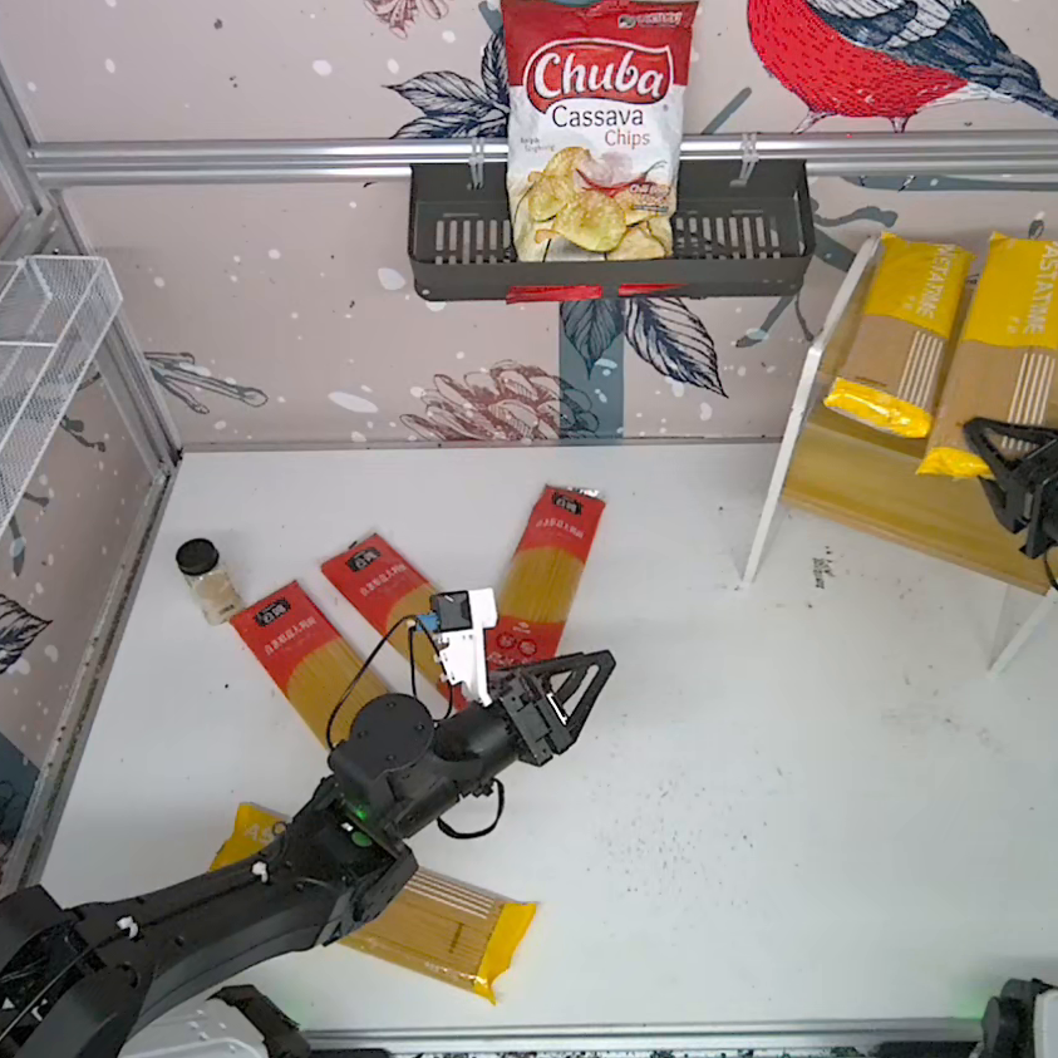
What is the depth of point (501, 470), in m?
1.26
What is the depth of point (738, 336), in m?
1.17
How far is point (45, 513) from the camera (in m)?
1.01
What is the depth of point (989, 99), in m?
0.93
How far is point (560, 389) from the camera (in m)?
1.22
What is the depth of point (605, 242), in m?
0.89
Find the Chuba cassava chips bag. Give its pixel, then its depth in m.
(596, 88), 0.855 m
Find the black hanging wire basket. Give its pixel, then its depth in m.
(743, 229), 0.959 m
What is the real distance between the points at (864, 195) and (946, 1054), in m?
0.85
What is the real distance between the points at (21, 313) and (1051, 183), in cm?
108.7
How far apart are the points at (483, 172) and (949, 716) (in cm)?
74.8
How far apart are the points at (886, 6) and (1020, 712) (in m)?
0.73
